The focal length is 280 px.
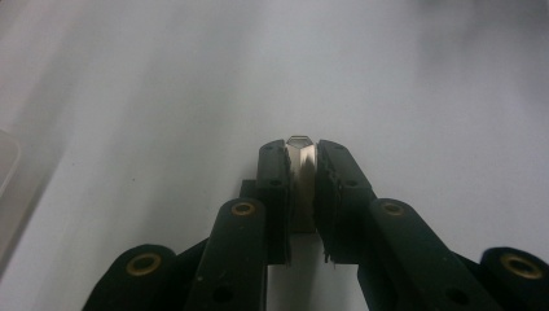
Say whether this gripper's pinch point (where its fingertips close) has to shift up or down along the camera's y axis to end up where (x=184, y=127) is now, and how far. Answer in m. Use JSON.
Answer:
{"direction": "up", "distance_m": 0.019}

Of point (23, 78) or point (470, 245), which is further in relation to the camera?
point (23, 78)

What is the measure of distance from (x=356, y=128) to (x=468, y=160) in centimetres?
4.7

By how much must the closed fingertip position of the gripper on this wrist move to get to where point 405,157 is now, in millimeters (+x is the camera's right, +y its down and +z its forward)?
(45, -7, 2)

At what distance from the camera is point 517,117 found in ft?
0.402

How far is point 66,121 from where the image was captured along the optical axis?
0.121 meters

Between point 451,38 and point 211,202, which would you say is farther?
point 451,38

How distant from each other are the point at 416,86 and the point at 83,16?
16.8cm

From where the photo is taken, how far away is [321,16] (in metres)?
0.143

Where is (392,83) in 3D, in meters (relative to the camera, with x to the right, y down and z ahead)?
(0.054, -0.033, 0.129)

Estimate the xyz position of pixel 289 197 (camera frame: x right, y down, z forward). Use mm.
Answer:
(4, 12, 84)

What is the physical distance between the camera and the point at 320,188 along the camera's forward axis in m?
0.087

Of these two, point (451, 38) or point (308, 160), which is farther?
point (451, 38)

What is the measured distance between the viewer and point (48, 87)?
0.127 meters

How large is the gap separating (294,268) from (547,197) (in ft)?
0.340

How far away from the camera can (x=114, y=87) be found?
127 mm

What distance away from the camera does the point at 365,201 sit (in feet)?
0.240

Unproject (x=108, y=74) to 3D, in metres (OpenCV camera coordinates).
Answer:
(-0.077, -0.038, 0.130)

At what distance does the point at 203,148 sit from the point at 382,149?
74 millimetres

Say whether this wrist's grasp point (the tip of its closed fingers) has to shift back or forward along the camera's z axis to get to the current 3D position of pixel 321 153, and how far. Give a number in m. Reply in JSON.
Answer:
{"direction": "back", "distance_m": 0.018}

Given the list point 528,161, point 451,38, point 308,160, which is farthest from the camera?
point 451,38

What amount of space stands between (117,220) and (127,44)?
85 mm

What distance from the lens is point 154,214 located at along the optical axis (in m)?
0.107

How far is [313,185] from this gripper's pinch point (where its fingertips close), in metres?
0.021

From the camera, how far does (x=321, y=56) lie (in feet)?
0.440

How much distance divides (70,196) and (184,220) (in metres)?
0.047

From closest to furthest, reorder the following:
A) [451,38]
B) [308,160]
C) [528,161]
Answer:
[308,160] < [528,161] < [451,38]
